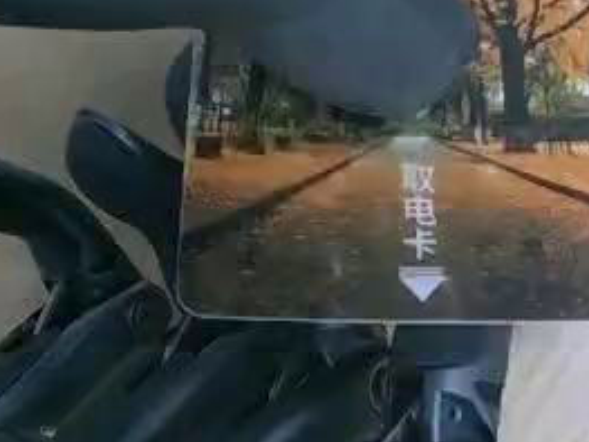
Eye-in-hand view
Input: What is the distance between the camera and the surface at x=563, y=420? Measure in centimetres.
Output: 14.7 cm
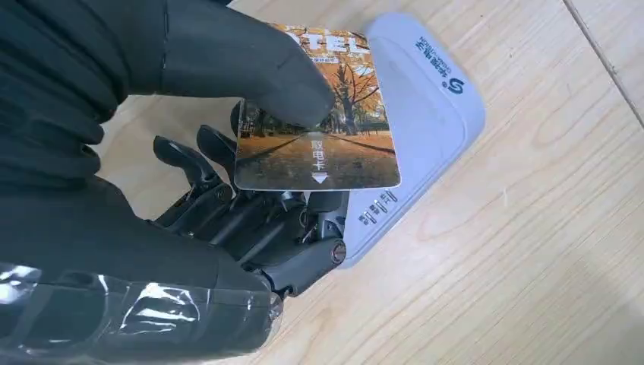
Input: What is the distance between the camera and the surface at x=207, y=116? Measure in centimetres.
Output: 18.6 cm
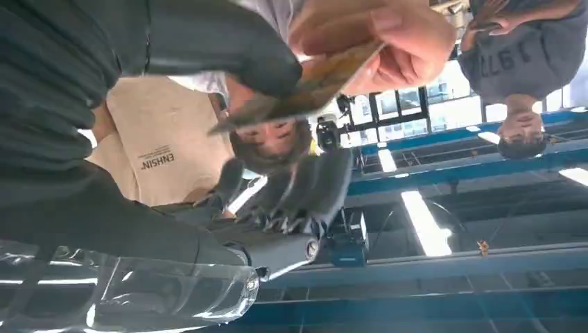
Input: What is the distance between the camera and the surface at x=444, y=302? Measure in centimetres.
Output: 196.1 cm
